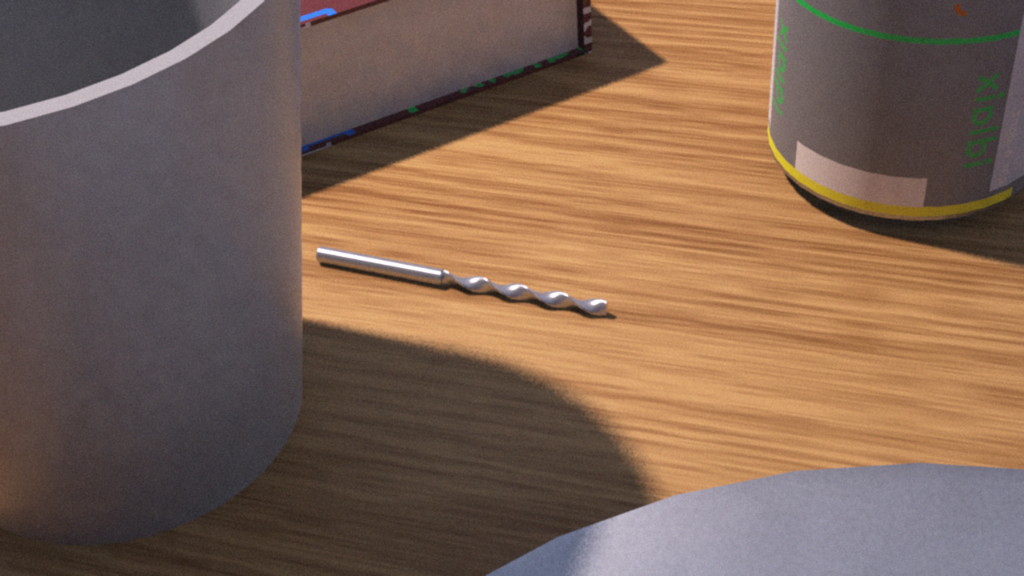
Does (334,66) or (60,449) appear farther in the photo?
(334,66)

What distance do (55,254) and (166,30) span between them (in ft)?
0.229

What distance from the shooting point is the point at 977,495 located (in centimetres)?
19.9

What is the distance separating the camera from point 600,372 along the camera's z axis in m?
0.244

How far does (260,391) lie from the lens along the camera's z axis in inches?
8.59

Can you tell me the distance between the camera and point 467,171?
0.956 feet

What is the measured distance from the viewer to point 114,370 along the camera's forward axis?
0.193 m

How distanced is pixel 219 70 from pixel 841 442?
0.116m

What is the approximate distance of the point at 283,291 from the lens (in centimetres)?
21.4

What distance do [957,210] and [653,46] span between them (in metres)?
0.089

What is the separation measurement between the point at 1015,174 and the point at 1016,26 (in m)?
0.034

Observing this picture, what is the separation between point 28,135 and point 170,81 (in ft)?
0.057

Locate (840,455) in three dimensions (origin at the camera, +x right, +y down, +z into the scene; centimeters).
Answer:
(5.2, 2.7, 22.6)

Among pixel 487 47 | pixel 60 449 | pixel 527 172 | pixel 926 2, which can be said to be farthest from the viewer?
pixel 487 47

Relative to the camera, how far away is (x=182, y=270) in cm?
18.8

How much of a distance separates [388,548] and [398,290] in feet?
0.201

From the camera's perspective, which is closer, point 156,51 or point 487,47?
point 156,51

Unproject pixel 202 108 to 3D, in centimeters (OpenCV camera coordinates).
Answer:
(-3.8, -2.2, 17.4)

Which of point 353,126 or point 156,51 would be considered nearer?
point 156,51

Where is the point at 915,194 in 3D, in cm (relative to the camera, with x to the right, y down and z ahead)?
(7.4, -1.7, 26.0)

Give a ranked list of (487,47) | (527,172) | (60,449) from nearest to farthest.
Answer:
(60,449) → (527,172) → (487,47)

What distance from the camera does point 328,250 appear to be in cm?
26.9

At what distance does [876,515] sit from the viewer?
0.651ft
